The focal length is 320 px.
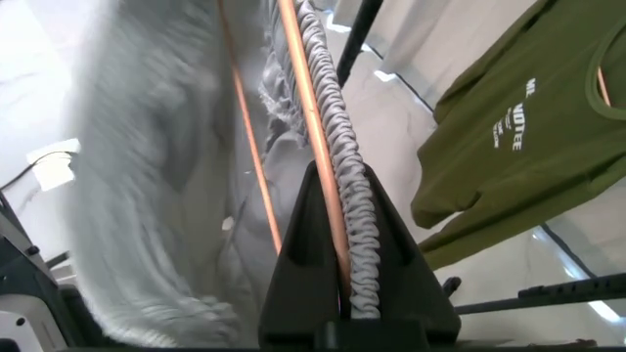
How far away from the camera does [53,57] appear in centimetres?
121.5

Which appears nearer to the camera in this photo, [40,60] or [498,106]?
[498,106]

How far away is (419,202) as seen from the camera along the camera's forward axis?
79.8 cm

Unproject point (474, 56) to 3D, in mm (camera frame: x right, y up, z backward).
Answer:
(703, 515, -1349)

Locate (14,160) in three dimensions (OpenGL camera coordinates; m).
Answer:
(-0.991, 0.048, -1.025)

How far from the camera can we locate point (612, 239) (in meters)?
1.272

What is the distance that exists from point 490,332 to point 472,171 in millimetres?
911

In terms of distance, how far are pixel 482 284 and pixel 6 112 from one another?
1895 mm

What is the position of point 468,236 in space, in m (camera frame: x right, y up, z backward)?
(0.278, -0.108, -0.559)

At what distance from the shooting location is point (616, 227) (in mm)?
1238

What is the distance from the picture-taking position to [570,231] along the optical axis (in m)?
1.387

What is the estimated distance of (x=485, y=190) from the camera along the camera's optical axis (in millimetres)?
514

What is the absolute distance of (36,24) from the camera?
1.259 meters

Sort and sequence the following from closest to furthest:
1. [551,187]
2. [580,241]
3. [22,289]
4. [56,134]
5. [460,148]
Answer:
[22,289] < [551,187] < [460,148] < [56,134] < [580,241]

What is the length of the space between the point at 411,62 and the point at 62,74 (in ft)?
5.049

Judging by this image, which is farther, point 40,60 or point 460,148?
point 40,60

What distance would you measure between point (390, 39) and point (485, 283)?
1222mm

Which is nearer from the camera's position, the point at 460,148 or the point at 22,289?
the point at 22,289

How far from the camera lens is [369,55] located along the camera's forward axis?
1.714 m

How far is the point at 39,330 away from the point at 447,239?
62.2 centimetres

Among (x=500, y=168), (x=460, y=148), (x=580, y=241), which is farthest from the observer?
(x=580, y=241)

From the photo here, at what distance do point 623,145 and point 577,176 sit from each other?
5.5cm

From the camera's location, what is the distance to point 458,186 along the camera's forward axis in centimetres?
64.5
